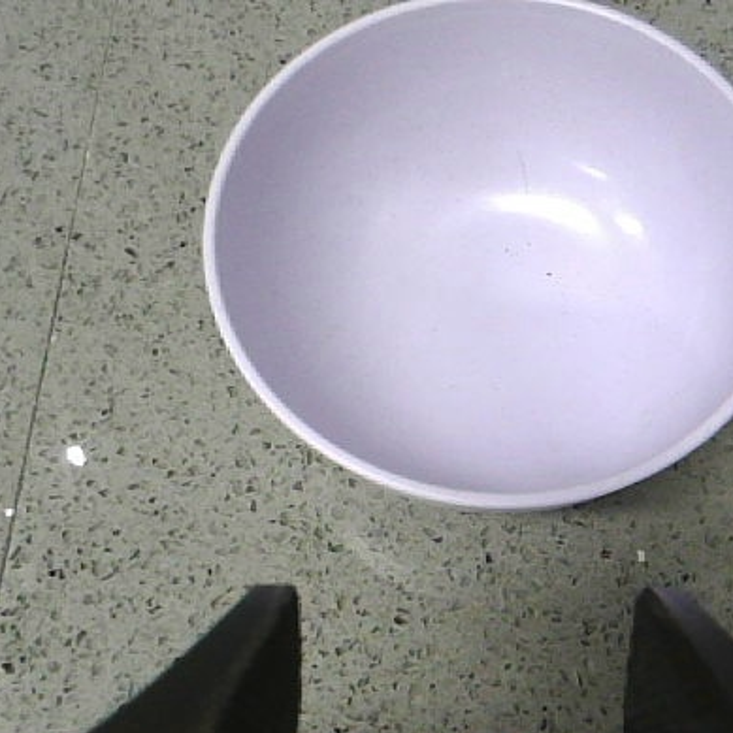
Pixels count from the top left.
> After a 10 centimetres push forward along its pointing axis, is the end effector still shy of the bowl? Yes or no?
yes
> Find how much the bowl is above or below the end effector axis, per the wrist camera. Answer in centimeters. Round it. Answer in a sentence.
The gripper's vertical error to the bowl, expressed in its own frame, is 3 centimetres up.
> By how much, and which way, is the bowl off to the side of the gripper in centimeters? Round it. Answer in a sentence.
Taken left-right from the claw, the bowl is located 1 centimetre right.
